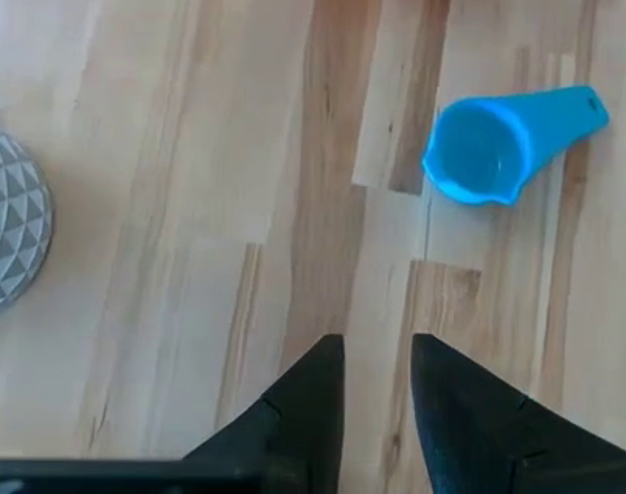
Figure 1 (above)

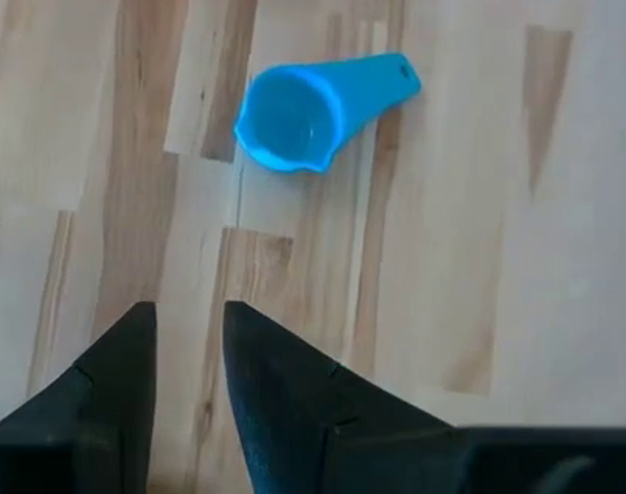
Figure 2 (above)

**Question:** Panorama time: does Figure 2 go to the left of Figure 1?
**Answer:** no

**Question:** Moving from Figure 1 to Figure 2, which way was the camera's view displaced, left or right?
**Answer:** right

